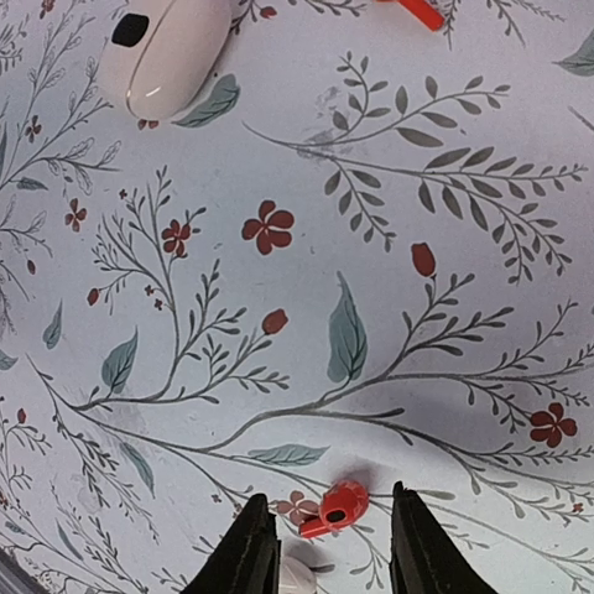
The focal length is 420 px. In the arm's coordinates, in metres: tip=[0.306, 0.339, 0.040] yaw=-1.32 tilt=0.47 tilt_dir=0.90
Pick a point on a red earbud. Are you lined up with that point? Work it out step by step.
Red earbud: pixel (335, 509)
Spot straight below the gripper: (363, 454)
Error right in the image: about -0.005 m
Error up in the image: about -0.013 m
Image right, in the arm's axes = (cos(yaw), sin(yaw)) = (cos(-1.32), sin(-1.32)) = (0.248, -0.969)
Image up, in the arm's axes = (-sin(yaw), cos(yaw)) = (0.969, 0.248)
Move = error right * image right + error up * image up = -0.005 * (0.248, -0.969) + (-0.013) * (0.969, 0.248) = (-0.014, 0.002) m
Goal = tip + move = (0.306, 0.339) + (-0.014, 0.002) = (0.292, 0.341) m
Distance to move = sqrt((-0.014)^2 + 0.002^2) = 0.014 m
Lined up (within 0.02 m)? 0.014 < 0.02, so yes
